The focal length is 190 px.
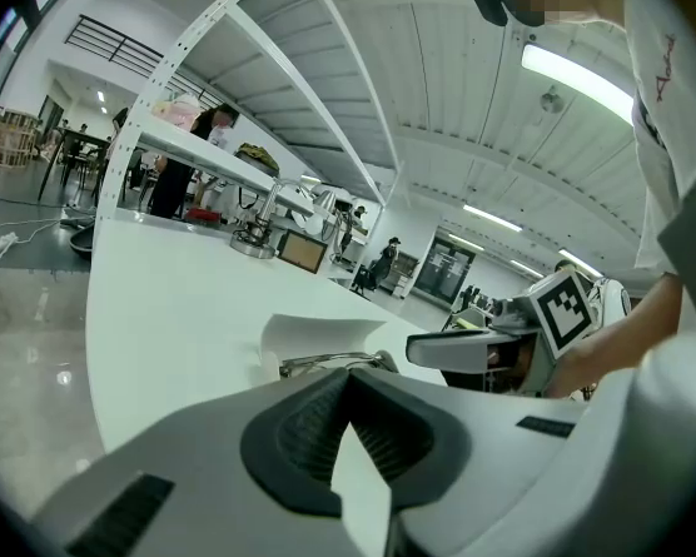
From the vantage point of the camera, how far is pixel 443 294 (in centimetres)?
422.7

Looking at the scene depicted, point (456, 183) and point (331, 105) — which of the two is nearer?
point (331, 105)

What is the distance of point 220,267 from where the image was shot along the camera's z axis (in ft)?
1.147

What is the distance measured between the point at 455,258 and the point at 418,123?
304.6cm

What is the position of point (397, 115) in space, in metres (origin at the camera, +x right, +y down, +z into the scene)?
(0.713, -2.297, 2.115)

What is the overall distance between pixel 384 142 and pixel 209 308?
67.38 inches

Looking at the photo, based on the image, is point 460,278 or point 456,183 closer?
point 456,183

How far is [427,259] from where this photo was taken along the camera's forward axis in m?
4.313

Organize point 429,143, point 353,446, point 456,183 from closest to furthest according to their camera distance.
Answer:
point 353,446 < point 429,143 < point 456,183

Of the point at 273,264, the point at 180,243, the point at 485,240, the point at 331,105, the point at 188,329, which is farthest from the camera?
the point at 485,240

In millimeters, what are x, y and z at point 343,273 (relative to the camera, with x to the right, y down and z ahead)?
(-44, -50, 1858)

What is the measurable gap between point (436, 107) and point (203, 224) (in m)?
2.804

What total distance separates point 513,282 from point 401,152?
4.046 meters

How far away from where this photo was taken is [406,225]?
4.195 m

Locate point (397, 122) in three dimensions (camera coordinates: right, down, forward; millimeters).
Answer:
(737, -2286, 2230)

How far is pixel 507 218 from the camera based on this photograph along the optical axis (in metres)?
3.362

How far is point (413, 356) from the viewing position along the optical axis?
0.608 feet

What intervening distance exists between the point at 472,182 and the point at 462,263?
1889 mm

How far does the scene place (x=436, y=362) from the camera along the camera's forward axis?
17.0 centimetres

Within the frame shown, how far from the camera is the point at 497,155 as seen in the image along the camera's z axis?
5.967 ft

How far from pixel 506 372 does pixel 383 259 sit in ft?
10.553

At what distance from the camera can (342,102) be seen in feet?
3.363

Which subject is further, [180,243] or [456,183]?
[456,183]
